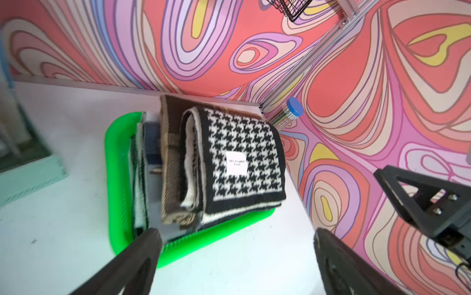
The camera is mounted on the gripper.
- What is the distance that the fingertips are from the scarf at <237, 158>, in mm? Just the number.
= 220
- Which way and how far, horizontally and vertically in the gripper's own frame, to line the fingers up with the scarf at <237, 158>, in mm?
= right 3, down 74
